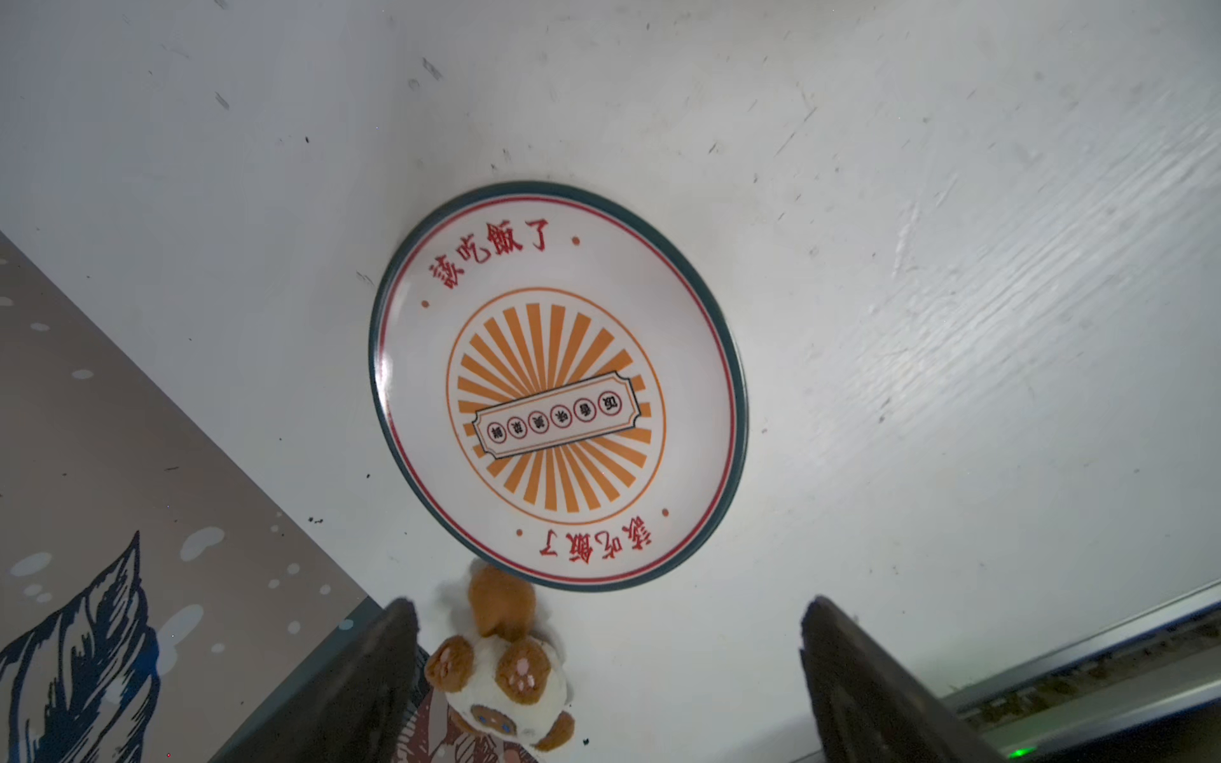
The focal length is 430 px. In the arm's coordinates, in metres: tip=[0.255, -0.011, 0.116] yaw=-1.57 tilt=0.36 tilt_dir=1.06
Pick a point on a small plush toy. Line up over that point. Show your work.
Small plush toy: pixel (503, 666)
Spot straight below the gripper: (676, 431)
Offset right in the image ≈ -0.081 m
Offset up in the image ≈ -0.127 m
Image right, in the arm's axes = (cos(yaw), sin(yaw)) = (cos(-1.57), sin(-1.57)) = (0.001, -1.000)
Image up, in the arm's axes = (-sin(yaw), cos(yaw)) = (1.000, 0.001)
Move = offset right × image right + offset up × image up = -0.081 × (0.001, -1.000) + (-0.127) × (1.000, 0.001) = (-0.127, 0.081) m
Target = tip + move = (0.255, -0.011) + (-0.127, 0.081) = (0.128, 0.070) m
Distance to move = √((-0.127)² + 0.081²) = 0.151 m
Lined up to begin with (within 0.02 m)? 0.151 ≥ 0.02, so no
